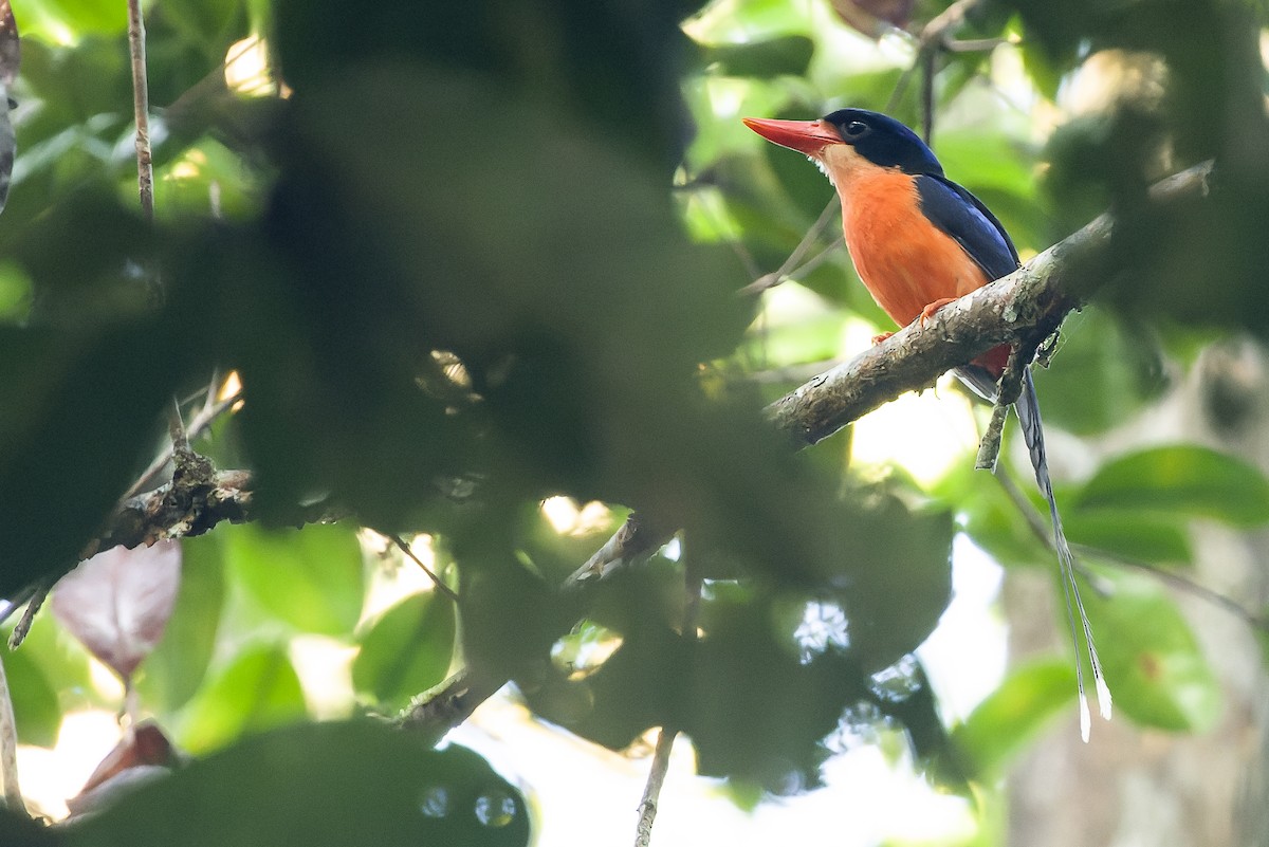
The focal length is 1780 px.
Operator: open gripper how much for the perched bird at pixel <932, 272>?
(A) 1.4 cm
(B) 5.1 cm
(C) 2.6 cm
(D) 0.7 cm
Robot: B
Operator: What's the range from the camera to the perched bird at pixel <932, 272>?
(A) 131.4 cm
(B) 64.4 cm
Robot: B
